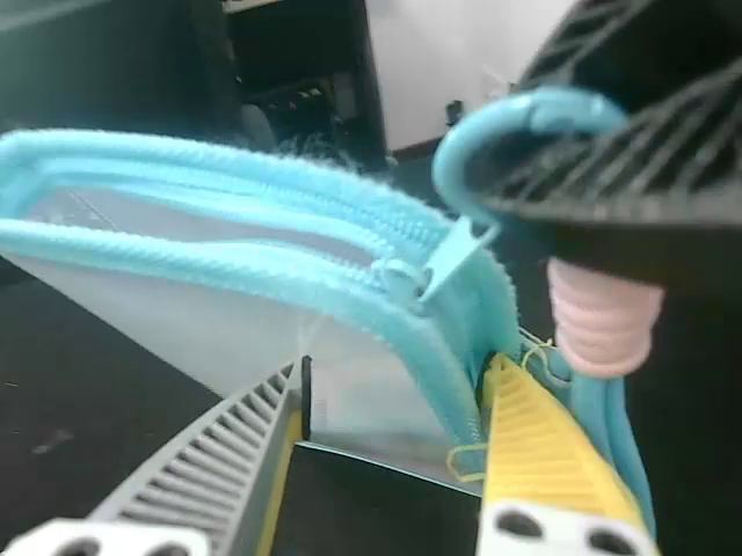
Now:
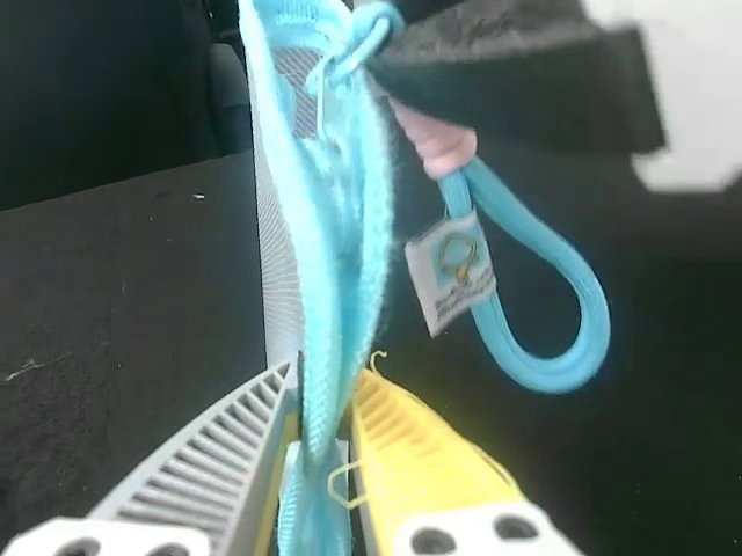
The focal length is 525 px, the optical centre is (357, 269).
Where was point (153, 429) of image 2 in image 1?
hidden
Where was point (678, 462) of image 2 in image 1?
out of view
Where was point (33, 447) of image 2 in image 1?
hidden
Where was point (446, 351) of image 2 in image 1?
hidden
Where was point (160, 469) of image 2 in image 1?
on the gripper
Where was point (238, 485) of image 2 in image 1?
on the gripper
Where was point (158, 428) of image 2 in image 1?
hidden
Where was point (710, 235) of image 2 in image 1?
out of view
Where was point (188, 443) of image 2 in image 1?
on the gripper
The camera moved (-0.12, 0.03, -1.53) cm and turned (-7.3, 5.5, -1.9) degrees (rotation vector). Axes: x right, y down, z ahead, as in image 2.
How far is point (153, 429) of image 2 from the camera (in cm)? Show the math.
In image 1: hidden, so can't triangulate
Depth ≈ 29.7 cm
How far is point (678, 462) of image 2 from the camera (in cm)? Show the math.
In image 1: out of view, so can't triangulate
Depth ≈ 25.6 cm
